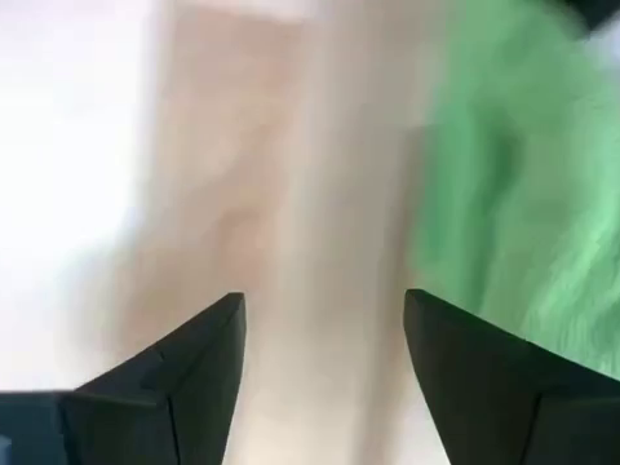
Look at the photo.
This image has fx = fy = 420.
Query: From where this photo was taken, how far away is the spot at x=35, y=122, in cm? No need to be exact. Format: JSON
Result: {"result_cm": 12}
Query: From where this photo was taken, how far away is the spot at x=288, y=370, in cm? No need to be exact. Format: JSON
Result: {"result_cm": 15}
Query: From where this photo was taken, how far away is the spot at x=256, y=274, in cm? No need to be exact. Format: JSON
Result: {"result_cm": 14}
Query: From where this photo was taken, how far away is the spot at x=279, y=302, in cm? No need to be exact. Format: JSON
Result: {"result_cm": 14}
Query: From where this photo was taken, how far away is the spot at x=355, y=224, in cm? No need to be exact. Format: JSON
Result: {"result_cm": 15}
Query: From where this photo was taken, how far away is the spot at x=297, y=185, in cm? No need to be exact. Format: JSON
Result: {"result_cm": 14}
